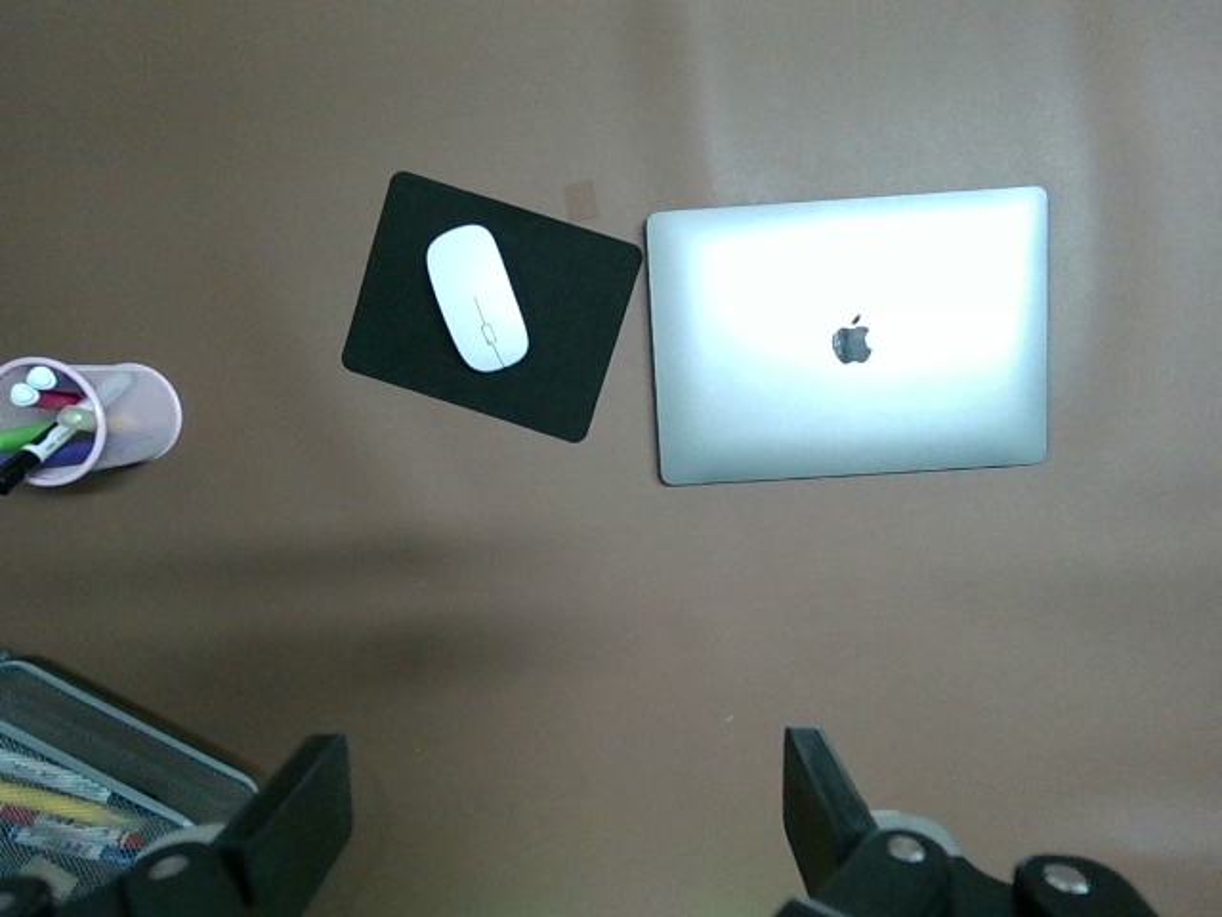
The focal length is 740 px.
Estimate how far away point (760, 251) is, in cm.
56.7
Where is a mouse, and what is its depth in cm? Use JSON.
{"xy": [468, 276], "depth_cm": 56.4}
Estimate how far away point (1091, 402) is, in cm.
57.6
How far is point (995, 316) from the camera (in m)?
0.57
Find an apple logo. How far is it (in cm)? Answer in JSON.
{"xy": [850, 344], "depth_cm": 57.3}
